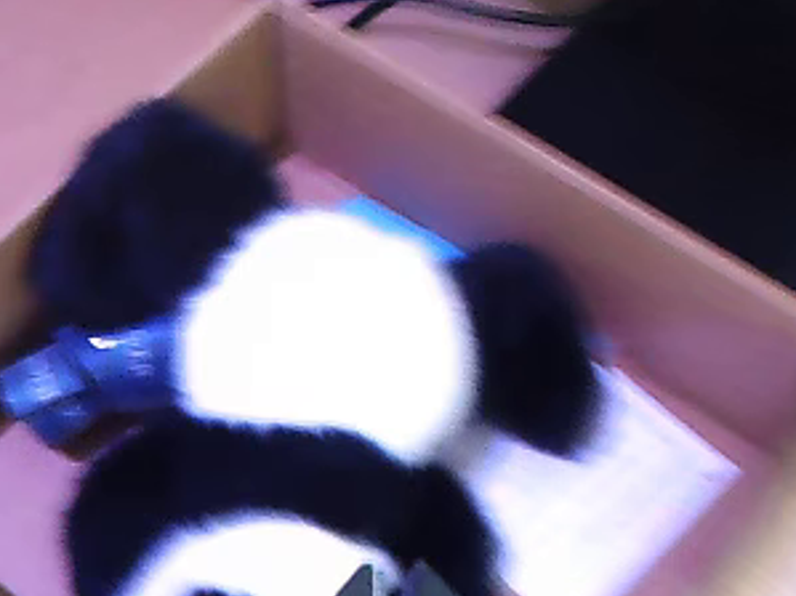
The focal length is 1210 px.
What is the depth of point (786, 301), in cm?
32.7
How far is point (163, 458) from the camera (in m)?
0.311
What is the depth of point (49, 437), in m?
0.344
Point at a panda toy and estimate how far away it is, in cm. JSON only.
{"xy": [299, 355], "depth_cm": 30.4}
